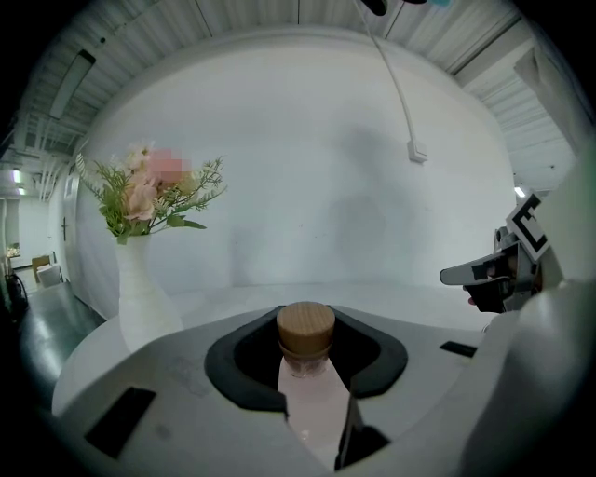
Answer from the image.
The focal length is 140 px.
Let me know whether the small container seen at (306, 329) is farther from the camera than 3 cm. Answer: Yes.
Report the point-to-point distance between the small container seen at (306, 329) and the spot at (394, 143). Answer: roughly 72.6 cm
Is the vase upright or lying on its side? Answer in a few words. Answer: It is upright.
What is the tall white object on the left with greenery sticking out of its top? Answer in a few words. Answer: A vase of flowers
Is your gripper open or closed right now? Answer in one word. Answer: Open
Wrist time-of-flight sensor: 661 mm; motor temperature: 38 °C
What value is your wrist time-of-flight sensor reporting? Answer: My wrist time-of-flight sensor is reporting 661 mm.
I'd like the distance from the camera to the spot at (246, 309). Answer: That's 32.3 cm.
